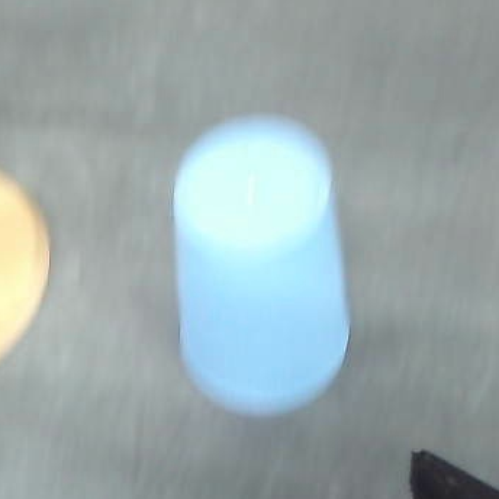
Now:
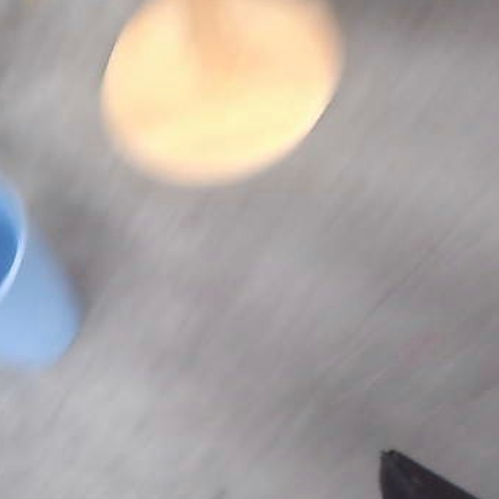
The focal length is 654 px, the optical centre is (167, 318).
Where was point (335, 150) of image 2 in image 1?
[59, 336]
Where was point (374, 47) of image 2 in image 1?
[79, 220]
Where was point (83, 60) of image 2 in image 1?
out of view
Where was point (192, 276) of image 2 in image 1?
out of view
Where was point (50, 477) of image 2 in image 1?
out of view
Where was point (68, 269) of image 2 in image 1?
out of view
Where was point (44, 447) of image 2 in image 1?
out of view
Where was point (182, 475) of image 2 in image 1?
out of view
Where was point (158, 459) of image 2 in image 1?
out of view
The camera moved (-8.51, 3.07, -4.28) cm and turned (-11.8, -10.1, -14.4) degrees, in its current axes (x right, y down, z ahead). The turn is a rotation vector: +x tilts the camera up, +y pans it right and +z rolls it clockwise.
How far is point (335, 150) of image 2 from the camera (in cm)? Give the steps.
Same point in image 1: (59, 336)
Lens distortion: small
Corrected for the turn = (59, 336) rotated by (11.8, 10.1, 14.4) degrees = (189, 189)
Shift in x = 189 - 335 = -146 px
Pixels from centre = 189 - 167 = 22 px
Depth = (focal length * move right - pixels from centre * move ahead) / shift = (654 * (-8.51) - 22 * (-4.28)) / (-146) = (-5565.54 - (-94.16)) / (-146) = -5471.38 / (-146) = 37.5 cm
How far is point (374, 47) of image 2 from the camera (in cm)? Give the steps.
Same point in image 1: (79, 220)
Lens distortion: small
Corrected for the turn = (79, 220) rotated by (11.8, 10.1, 14.4) degrees = (238, 72)
Shift in x = 238 - 374 = -136 px
Pixels from centre = 238 - 167 = 71 px
Depth = (focal length * move right - pixels from centre * move ahead) / shift = (654 * (-8.51) - 71 * (-4.28)) / (-136) = (-5565.54 - (-303.88)) / (-136) = -5261.66 / (-136) = 38.7 cm
